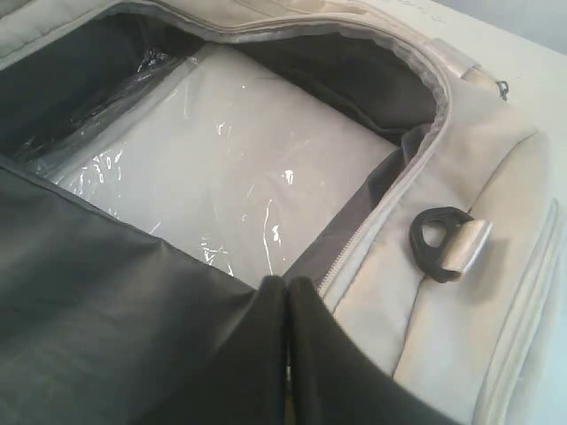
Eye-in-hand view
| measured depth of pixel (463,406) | 17.4 centimeters |
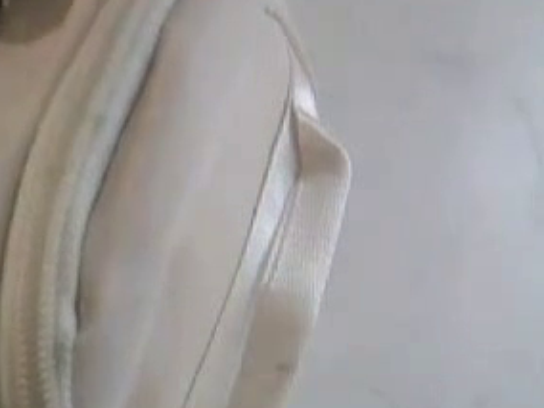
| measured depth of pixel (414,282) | 35.8 centimeters |
